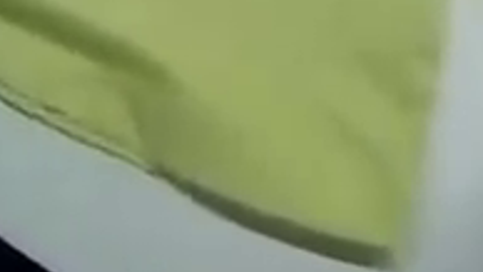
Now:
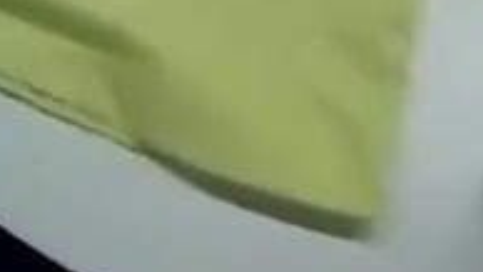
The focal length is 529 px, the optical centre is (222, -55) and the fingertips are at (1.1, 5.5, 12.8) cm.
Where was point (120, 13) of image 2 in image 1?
[131, 26]
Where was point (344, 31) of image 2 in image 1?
[366, 51]
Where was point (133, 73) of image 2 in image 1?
[151, 95]
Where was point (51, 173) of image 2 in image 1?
[66, 194]
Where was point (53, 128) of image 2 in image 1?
[70, 148]
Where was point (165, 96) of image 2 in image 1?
[184, 119]
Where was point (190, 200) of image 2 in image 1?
[210, 227]
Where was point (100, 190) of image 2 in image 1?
[117, 214]
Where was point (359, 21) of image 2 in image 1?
[381, 41]
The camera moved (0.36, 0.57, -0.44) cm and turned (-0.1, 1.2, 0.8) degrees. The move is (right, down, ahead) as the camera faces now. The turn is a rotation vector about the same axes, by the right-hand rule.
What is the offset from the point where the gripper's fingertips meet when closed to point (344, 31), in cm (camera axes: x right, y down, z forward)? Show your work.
In image 1: (366, 51)
Lens distortion: too large to triangulate
Estimated depth ≈ 14.7 cm
Right of the camera ≈ 3.5 cm
Down from the camera ≈ 2.5 cm
Offset = (right, down, depth) − fingertips = (3.5, 2.5, 14.7) − (1.1, 5.5, 12.8) = (2.4, -3.0, 1.9) cm
Between the fingers? no
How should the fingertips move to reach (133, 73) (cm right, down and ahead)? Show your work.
In image 1: (151, 95)
Lens distortion: small
Corrected for the turn = (151, 95) rotated by (0.1, -1.2, -0.8) degrees = (142, 96)
Disparity in y = 96 − 73 = 23 px
Pixels from centre = 96 − (-55) = 151 px
Depth = (focal length × move down − pixels from centre × move ahead) / disparity = (529 × 0.57 − 151 × (-0.44)) / 23 = (301.53 − (-66.44)) / 23 = 367.97 / 23 = 16.0 cm
Right of the camera ≈ -2.8 cm
Down from the camera ≈ 4.0 cm
Offset = (right, down, depth) − fingertips = (-2.8, 4.0, 16.0) − (1.1, 5.5, 12.8) = (-3.9, -1.5, 3.2) cm
Between the fingers? no
